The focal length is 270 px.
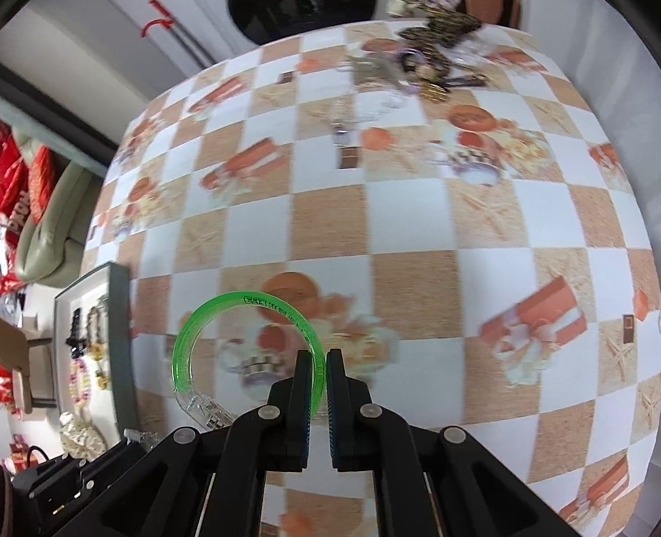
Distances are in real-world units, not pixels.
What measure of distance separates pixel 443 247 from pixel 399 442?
0.161 meters

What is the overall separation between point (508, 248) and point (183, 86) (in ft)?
1.807

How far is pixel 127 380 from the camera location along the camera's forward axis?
224 mm

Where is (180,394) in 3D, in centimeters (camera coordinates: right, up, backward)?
(-7.7, -6.4, -11.4)

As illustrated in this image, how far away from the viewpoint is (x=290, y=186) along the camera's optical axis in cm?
24.2

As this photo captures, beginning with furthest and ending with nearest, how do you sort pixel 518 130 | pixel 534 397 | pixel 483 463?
pixel 518 130 > pixel 534 397 > pixel 483 463

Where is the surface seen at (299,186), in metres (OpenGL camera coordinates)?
(-0.027, 0.074, -0.239)

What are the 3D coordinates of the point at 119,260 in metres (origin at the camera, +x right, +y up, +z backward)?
(-0.282, 0.017, -0.290)

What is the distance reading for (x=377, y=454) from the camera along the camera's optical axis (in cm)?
6.0

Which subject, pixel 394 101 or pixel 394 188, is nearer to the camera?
pixel 394 188

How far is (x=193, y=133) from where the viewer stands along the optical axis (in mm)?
312

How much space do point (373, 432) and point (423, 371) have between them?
4.74 inches

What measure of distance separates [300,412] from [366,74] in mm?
330

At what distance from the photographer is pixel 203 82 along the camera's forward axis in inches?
13.74

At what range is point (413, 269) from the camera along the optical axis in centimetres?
19.5

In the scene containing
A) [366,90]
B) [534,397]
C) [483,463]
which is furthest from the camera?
[366,90]

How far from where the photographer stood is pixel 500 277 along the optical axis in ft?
0.578

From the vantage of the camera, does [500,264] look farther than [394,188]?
No

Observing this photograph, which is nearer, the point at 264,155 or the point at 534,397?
the point at 534,397

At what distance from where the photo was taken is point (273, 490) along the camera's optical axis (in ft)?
0.553

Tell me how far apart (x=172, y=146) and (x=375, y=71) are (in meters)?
0.290

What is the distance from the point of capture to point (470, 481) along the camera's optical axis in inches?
1.71

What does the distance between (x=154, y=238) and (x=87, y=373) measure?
22.9 cm
